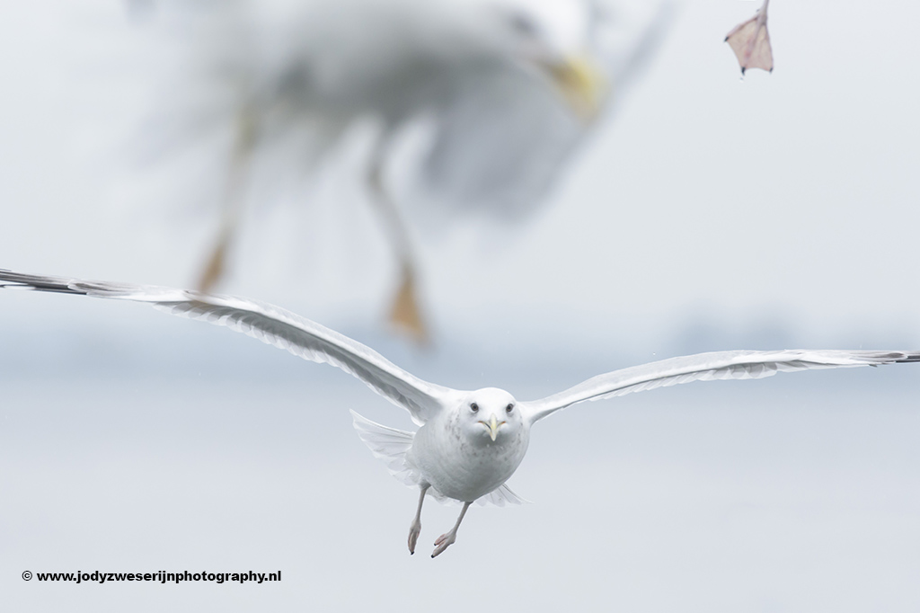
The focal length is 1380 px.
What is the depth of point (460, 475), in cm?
184.4
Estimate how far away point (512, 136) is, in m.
2.300
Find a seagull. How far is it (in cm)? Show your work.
Position in the image: (445, 418)
Opposite edges: (0, 282), (915, 359)
Size in the image = √((915 - 0)² + (359 - 282)²) = 918 px
Actual size ≈ 125.0 cm
Distance from the camera = focal length · actual size / size in the image = 1380 · 125.0 / 918 = 187.9 cm
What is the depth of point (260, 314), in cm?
182.1
